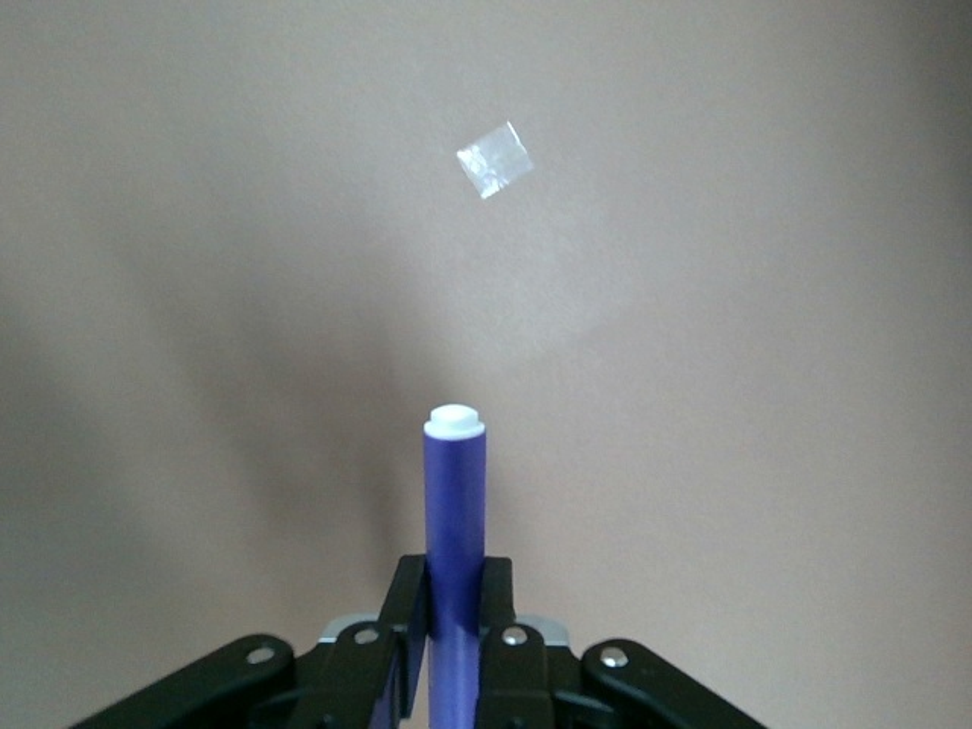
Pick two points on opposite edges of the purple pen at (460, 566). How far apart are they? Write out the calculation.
Real size ≈ 1.4 cm
Endpoints: (427, 566), (482, 566)
Size in pixels = 482 − 427 = 55 px
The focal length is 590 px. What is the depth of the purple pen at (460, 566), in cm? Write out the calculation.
Distance = focal length × real size / size in pixels = 590 × 1.4 / 55 = 15.0 cm
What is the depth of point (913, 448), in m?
0.31
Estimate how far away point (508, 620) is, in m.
0.13
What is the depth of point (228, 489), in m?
0.28
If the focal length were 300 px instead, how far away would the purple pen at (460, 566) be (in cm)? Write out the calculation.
Distance = focal length × real size / size in pixels = 300 × 1.4 / 55 = 7.6 cm
